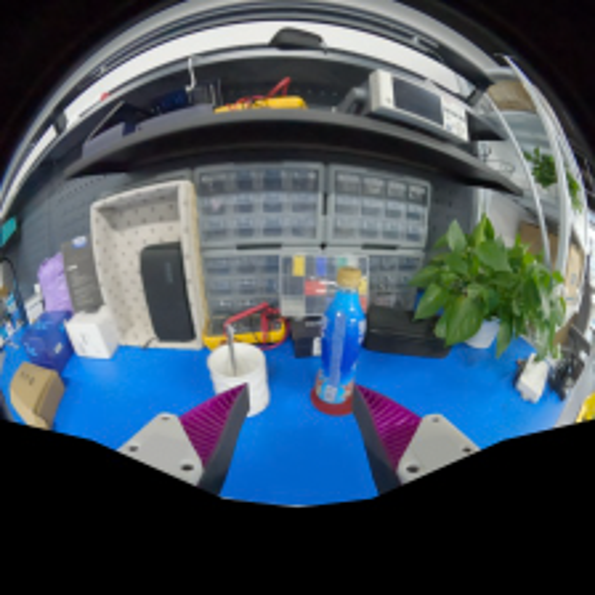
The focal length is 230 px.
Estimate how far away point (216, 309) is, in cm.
53.2
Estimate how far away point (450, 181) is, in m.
0.611
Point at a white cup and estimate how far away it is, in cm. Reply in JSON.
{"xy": [251, 362], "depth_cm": 34.0}
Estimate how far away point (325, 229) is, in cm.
49.4
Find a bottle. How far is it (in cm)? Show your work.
Position in the image: (343, 322)
Edge pixels: (322, 337), (359, 343)
Size in pixels = √((359 − 322)² + (343 − 337)²) = 37 px
True size ≈ 5.0 cm
Distance = focal length × true size / size in pixels = 230 × 5.0 / 37 = 31.1 cm
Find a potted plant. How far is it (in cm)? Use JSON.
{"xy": [479, 285], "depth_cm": 32.4}
